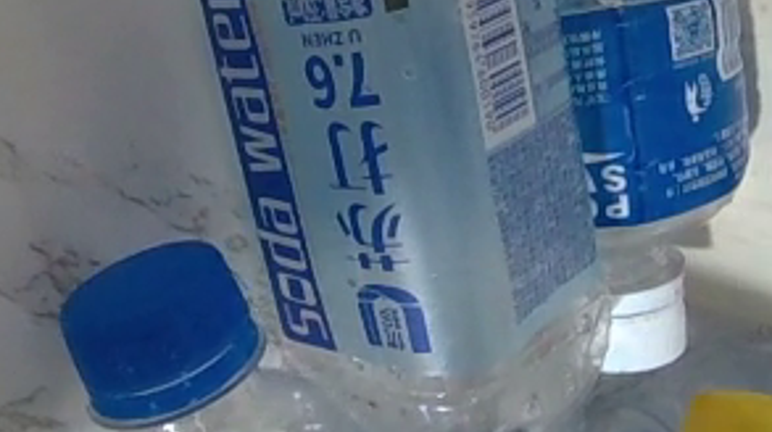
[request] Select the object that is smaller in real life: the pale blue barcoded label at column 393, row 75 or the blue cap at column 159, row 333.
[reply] The blue cap.
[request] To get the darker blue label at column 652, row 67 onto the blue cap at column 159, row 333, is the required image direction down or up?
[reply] Down.
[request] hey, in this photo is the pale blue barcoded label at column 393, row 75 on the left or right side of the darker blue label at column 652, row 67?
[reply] Left.
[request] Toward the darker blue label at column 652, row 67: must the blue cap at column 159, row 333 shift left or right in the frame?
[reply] Right.
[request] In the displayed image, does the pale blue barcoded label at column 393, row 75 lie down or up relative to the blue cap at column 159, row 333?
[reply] Up.
